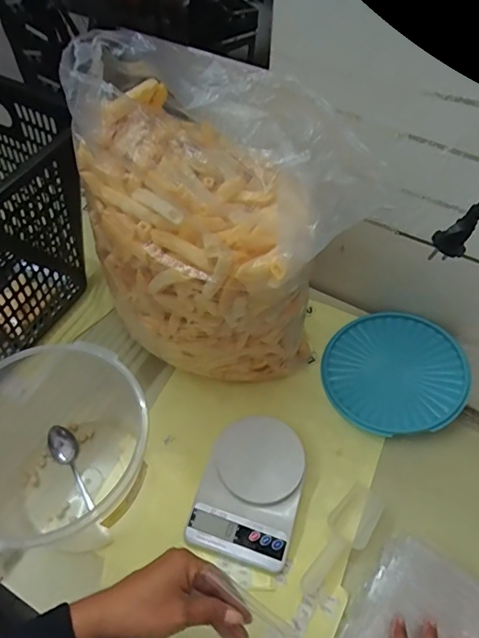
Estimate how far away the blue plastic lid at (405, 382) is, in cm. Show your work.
Endpoints: (320, 374), (471, 374)
Physical span ≈ 22.6 cm
Apparent span = 471 - 320 = 151 px
Focal length ≈ 470 px
Depth = focal length · physical span / apparent span = 470 · 22.6 / 151 = 70.3 cm
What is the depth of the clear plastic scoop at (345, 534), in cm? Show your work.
Endpoints: (367, 488), (312, 597)
Physical span ≈ 15.1 cm
Apparent span = √((367 - 312)² + (597 - 488)²) = 122 px
Depth = focal length · physical span / apparent span = 470 · 15.1 / 122 = 58.2 cm
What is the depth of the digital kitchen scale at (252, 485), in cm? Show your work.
Endpoints: (276, 418), (231, 559)
Physical span ≈ 19.1 cm
Apparent span = √((276 - 231)² + (559 - 418)²) = 148 px
Depth = focal length · physical span / apparent span = 470 · 19.1 / 148 = 60.7 cm
